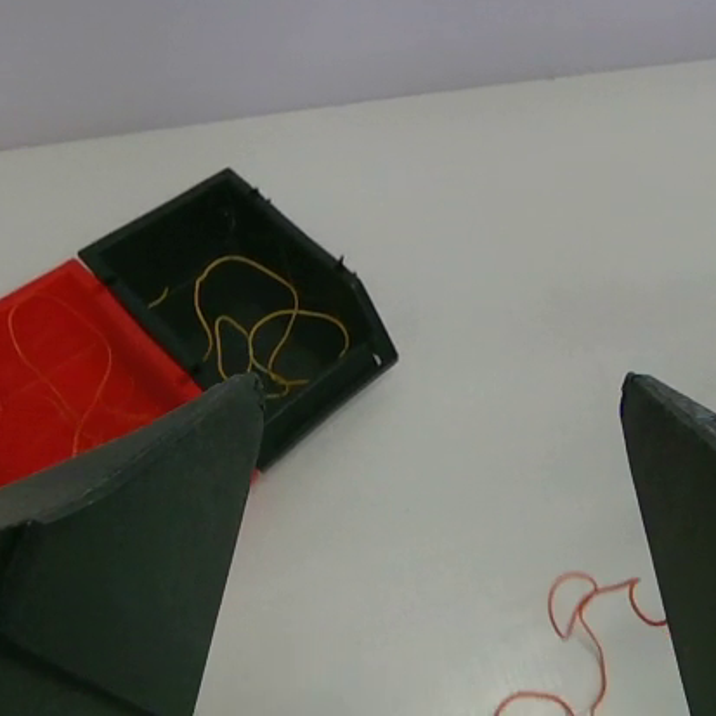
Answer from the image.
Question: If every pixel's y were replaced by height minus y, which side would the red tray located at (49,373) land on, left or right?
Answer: left

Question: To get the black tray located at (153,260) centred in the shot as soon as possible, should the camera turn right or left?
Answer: left

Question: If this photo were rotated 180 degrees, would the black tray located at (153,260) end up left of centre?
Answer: no

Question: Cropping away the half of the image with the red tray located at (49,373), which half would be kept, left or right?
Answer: right

